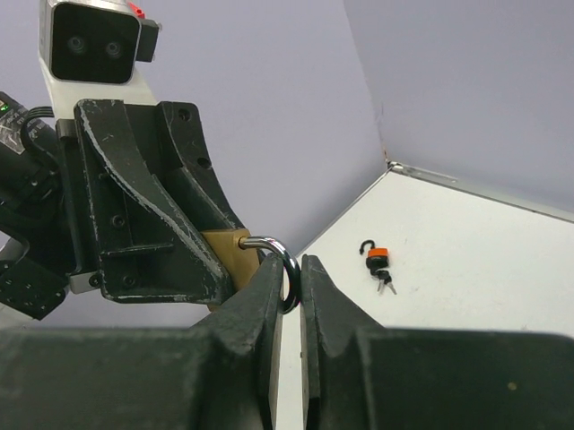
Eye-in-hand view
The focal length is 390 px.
Prompt: Measured from the camera, is the spot at pixel (326, 132) farther than the spot at pixel (78, 91)?
Response: Yes

Prompt: How far off is the spot at pixel (567, 102) from whoever took this picture? A rough figure will do. Say it as you would aloud.
Response: Sixty-two centimetres

Prompt: What's the camera depth reading for the spot at pixel (82, 164)? A rough figure will do. Say it as you would aloud.
Response: Eighteen centimetres

Prompt: Checking: how far is the spot at pixel (306, 119) from my camera right now? A rough figure will do. Say it as you would aloud.
Response: Eighty-nine centimetres

